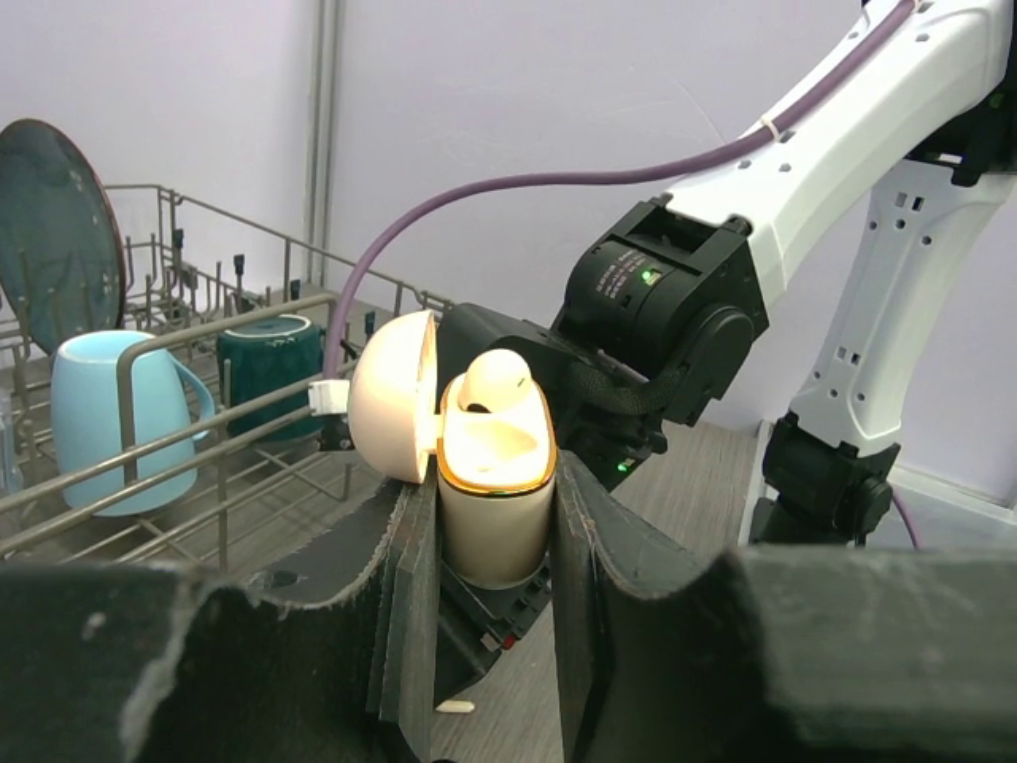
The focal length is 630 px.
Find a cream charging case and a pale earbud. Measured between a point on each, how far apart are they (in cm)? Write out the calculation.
Cream charging case: pixel (499, 453), depth ≈ 11.2 cm
Pale earbud: pixel (499, 382), depth ≈ 12.7 cm
Difference across the image ≈ 1.3 cm
Depth difference = 12.7 − 11.2 = 1.5 cm
Distance = √(difference across the image² + depth difference²) = √(1.3² + 1.5²) = 2.0 cm
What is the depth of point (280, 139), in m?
0.883
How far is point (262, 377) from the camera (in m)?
0.486
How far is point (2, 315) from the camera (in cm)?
60.1
